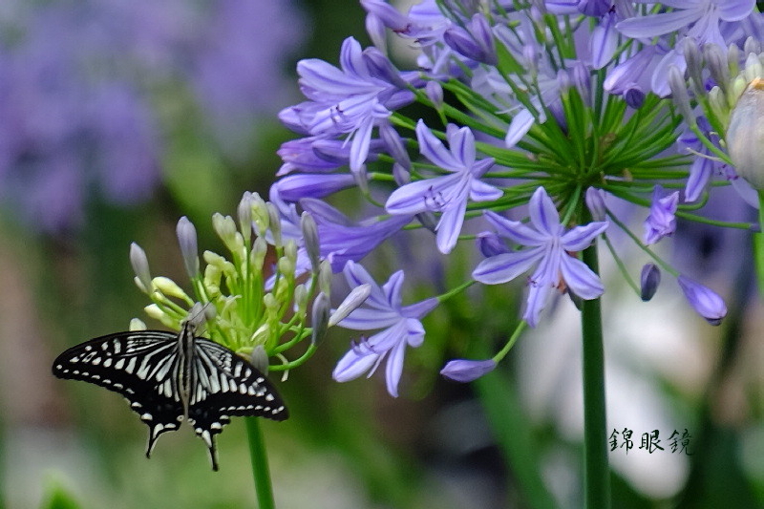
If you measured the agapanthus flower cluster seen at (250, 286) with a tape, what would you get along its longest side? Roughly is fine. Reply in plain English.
82 mm end to end.
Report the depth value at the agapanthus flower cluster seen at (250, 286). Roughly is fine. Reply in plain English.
574 mm from the camera.
